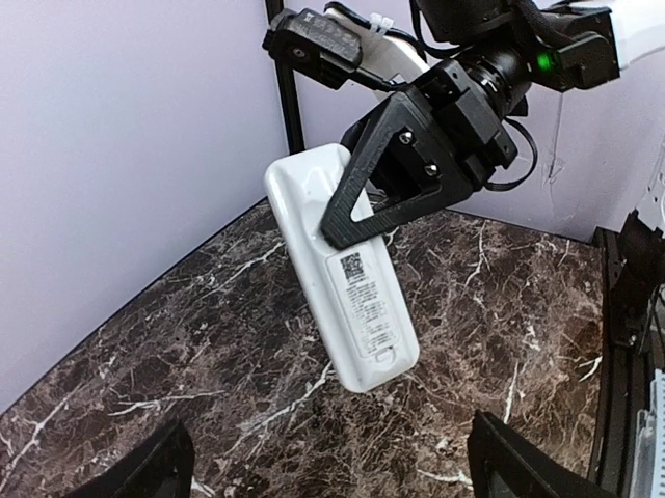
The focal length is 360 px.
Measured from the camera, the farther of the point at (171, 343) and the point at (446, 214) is the point at (446, 214).
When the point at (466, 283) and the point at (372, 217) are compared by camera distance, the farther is the point at (466, 283).
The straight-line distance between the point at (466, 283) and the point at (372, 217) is 39 cm.
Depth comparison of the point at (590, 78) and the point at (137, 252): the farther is the point at (137, 252).
